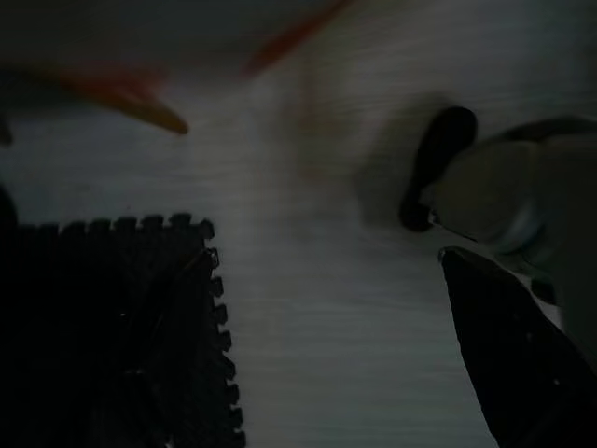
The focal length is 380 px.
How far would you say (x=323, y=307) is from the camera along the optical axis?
2.201 ft

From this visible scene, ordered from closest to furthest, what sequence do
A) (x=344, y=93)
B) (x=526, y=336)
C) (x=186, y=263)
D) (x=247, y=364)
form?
(x=526, y=336), (x=186, y=263), (x=344, y=93), (x=247, y=364)

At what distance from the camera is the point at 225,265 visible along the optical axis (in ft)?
2.318

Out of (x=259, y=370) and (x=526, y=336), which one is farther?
(x=259, y=370)

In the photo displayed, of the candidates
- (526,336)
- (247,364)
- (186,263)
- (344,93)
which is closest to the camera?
(526,336)

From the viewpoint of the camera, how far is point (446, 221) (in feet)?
1.083

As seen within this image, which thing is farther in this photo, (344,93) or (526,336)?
(344,93)

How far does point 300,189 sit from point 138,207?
1.091 feet

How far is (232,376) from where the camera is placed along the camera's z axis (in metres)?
0.745

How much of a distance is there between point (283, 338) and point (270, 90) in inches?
17.44

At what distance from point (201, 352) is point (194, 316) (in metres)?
0.682

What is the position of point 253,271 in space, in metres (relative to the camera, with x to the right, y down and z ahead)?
(-0.090, 0.090, 0.692)

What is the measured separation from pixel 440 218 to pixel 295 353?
0.450 meters

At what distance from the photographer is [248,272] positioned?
0.695 meters

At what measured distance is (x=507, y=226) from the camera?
22.0cm

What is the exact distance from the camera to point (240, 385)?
75.1 cm

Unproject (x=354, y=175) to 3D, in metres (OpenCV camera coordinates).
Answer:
(0.085, -0.076, 0.618)

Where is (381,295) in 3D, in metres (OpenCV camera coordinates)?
(0.134, 0.124, 0.640)

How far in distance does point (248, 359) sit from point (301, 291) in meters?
0.187

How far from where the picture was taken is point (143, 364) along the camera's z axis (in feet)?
0.227

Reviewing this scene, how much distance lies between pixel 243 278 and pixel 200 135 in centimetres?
27.1

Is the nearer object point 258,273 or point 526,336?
point 526,336

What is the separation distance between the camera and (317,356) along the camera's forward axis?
0.693 metres
